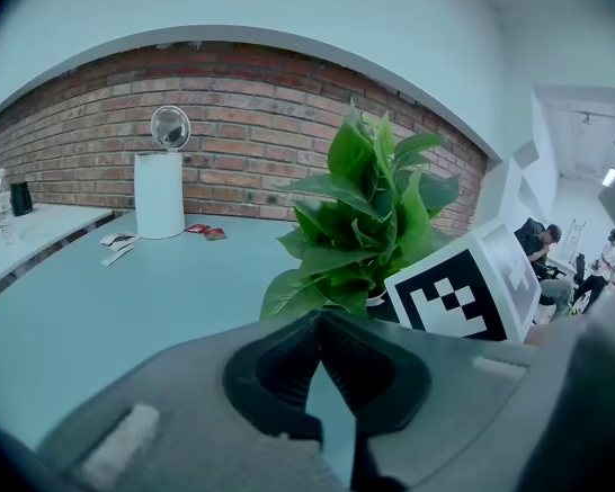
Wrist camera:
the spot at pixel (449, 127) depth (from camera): 0.64 m
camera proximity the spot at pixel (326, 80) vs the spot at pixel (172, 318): The spot at pixel (172, 318)
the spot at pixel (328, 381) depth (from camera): 0.16 m
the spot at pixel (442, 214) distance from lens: 0.87 m
